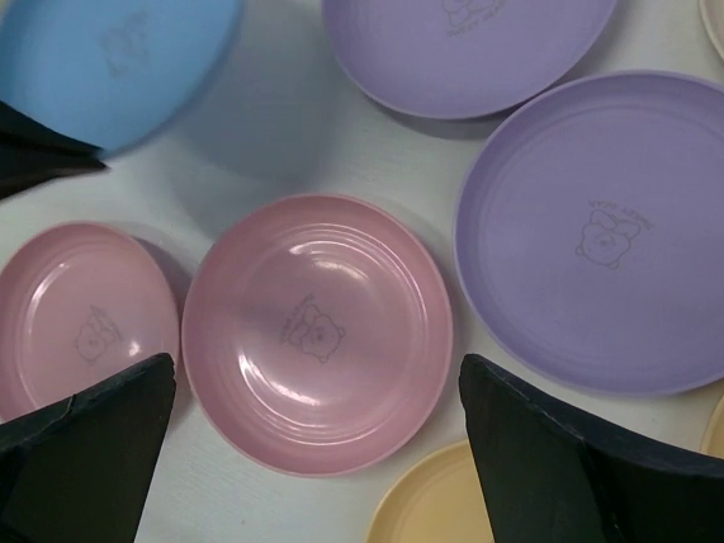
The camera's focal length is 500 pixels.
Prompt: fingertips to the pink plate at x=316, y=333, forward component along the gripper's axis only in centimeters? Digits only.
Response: 13.8

